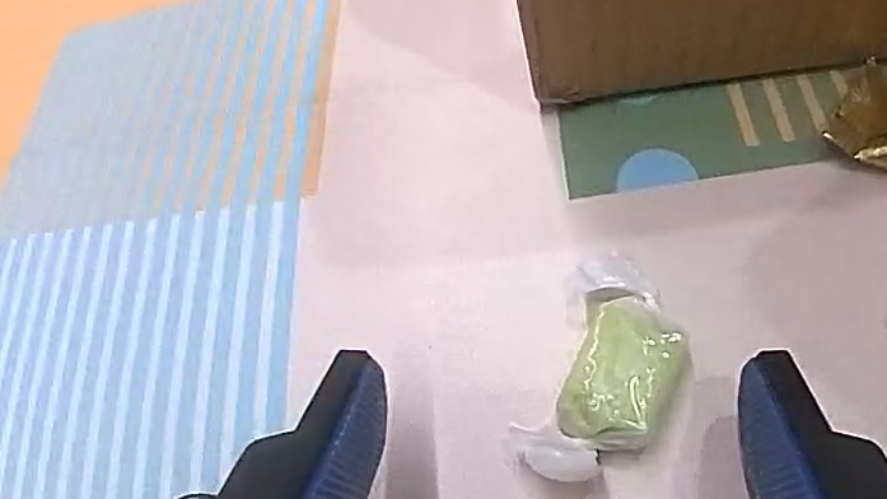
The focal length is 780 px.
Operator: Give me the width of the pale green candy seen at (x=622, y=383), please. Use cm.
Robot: 1.8 cm
